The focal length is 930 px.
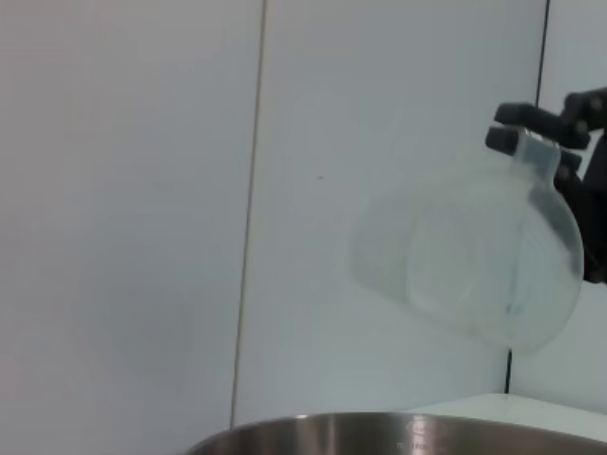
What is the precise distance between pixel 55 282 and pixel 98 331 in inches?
1.81

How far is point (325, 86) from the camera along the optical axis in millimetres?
735

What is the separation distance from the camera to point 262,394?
714 mm

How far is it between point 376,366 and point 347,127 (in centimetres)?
21.4

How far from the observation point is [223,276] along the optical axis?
673mm

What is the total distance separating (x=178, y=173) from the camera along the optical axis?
0.64m

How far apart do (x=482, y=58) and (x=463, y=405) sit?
33.4 centimetres

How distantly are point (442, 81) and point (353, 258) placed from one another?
0.19 m

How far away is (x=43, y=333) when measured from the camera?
570 millimetres

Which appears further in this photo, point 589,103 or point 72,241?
point 72,241

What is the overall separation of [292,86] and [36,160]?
220mm

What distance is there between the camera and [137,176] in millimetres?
610

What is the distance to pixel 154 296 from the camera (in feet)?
2.06

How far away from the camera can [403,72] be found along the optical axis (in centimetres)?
80.6

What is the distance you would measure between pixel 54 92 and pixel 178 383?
215 mm

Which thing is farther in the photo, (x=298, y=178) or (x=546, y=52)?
(x=546, y=52)

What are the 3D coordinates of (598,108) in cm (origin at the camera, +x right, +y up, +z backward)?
(12.5, 5.1, -39.6)

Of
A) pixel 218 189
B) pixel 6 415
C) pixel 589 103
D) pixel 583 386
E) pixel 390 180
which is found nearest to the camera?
pixel 589 103

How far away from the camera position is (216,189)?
661 millimetres

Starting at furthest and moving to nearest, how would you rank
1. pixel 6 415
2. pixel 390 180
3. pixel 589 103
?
pixel 390 180, pixel 6 415, pixel 589 103

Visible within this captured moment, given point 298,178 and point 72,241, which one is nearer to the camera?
point 72,241

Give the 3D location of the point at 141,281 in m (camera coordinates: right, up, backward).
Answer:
(-0.106, -0.036, -0.621)

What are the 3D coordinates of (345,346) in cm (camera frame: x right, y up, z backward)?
(3.5, -10.1, -78.3)
